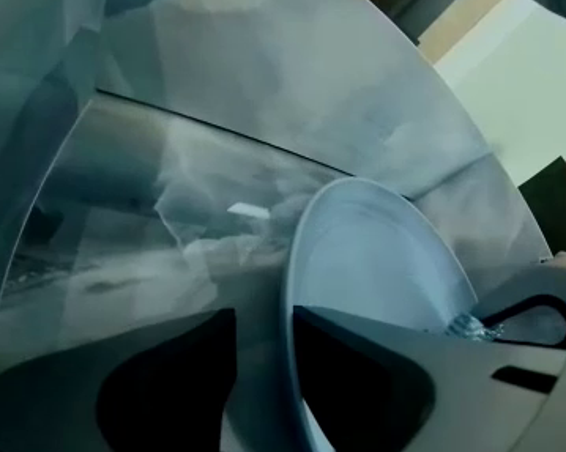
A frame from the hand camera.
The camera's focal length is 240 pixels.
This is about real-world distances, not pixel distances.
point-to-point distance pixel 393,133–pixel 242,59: 15.1 centimetres
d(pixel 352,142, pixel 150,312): 20.2 centimetres
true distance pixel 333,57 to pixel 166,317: 17.4 centimetres
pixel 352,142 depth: 20.7 centimetres
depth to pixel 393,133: 20.2 centimetres
